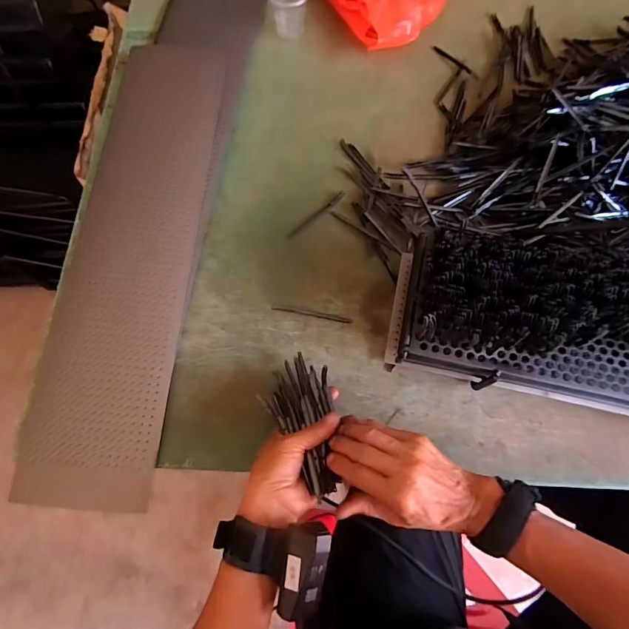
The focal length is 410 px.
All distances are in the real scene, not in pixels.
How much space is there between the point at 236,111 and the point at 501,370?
1.593ft

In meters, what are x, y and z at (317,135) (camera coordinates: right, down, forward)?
(0.004, -0.253, 0.582)

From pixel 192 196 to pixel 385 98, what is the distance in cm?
31.8

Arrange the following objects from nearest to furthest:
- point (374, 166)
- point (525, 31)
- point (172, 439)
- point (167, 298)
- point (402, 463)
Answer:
point (402, 463)
point (172, 439)
point (167, 298)
point (374, 166)
point (525, 31)

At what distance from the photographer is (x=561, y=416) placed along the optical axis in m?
0.46

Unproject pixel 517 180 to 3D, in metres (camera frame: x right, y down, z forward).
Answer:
(0.259, -0.171, 0.526)

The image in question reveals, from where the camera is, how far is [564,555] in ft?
1.03

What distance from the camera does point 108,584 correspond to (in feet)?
2.92

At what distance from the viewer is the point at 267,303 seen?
506 mm

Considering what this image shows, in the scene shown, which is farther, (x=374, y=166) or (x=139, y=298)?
(x=374, y=166)

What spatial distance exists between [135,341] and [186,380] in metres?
0.07

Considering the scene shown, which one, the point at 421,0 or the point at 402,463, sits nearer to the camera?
the point at 402,463

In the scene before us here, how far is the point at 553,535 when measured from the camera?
1.081ft

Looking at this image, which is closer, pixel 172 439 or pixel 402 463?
pixel 402 463

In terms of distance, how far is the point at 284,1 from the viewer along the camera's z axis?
1.963ft

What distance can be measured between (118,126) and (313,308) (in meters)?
0.36

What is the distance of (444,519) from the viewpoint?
34.5 centimetres

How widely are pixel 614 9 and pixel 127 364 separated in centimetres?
85.7

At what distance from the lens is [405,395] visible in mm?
468

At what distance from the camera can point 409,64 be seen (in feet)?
2.03

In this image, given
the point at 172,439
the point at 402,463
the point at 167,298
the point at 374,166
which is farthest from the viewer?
the point at 374,166

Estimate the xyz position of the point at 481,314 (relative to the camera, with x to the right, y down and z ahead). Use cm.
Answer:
(15.5, 0.0, 38.4)

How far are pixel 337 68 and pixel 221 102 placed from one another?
0.19 meters
